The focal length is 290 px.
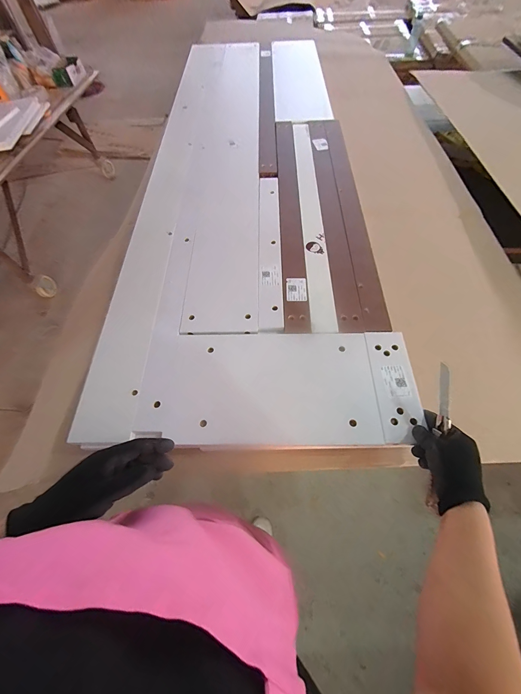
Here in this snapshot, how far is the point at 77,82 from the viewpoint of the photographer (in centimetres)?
178.3

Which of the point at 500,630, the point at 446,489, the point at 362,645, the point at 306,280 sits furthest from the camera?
the point at 362,645

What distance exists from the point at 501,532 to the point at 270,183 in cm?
151.4

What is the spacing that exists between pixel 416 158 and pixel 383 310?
0.670 m

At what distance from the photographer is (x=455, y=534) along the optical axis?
0.328 m

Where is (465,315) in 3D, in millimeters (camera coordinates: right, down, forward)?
(454, -69, 648)

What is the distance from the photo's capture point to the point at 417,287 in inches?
27.71

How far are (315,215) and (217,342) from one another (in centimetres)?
40.0

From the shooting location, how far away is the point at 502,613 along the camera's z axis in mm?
276

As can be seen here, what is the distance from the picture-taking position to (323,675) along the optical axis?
3.044 ft

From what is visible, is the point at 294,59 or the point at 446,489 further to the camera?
the point at 294,59

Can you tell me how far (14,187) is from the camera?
2.094 meters

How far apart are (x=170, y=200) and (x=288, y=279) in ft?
1.246

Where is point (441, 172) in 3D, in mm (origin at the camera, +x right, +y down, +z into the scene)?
(545, -526, 879)

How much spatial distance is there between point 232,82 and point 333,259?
0.890 m

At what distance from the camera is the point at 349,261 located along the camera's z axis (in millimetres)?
626

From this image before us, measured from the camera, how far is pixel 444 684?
261mm

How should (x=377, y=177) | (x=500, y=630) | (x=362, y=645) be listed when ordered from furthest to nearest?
(x=362, y=645) > (x=377, y=177) > (x=500, y=630)

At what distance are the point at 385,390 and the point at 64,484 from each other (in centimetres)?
46.1

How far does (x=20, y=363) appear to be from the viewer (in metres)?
1.641

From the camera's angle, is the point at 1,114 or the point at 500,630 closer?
the point at 500,630

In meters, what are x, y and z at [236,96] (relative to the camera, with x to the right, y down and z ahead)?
(-0.082, -0.854, 0.995)

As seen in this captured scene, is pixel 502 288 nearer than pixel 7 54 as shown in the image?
Yes
